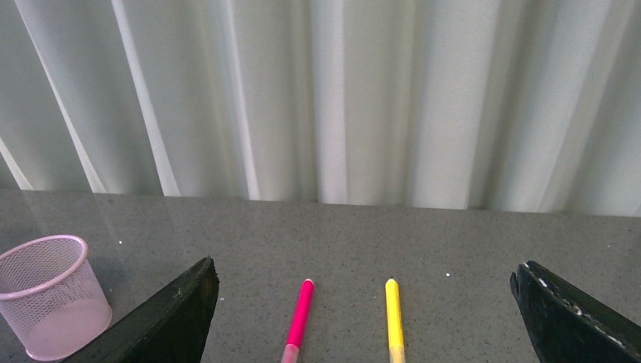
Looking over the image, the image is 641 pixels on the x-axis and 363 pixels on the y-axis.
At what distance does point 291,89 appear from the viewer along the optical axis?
0.596 meters

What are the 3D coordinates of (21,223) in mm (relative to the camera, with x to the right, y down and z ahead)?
(-514, 72, 646)

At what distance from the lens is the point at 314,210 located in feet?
2.125

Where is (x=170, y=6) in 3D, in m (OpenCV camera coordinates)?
(-0.219, -0.256, 0.549)

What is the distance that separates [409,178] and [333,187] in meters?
0.133

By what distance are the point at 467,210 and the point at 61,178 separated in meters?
0.778

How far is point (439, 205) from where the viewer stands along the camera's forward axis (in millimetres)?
638

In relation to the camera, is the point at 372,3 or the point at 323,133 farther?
the point at 323,133

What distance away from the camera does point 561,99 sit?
51.3cm

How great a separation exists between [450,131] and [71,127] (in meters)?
0.625

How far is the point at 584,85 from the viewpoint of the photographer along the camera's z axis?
0.502 m

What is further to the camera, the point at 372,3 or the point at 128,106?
the point at 128,106

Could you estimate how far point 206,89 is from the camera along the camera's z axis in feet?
2.050

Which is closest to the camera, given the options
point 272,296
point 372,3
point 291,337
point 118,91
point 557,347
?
point 557,347

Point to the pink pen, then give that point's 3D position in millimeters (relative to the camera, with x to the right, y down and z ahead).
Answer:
(301, 316), at (-22, 151, 415)

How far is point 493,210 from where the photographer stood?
0.649m

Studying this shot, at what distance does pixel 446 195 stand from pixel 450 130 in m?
0.117

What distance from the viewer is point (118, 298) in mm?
469
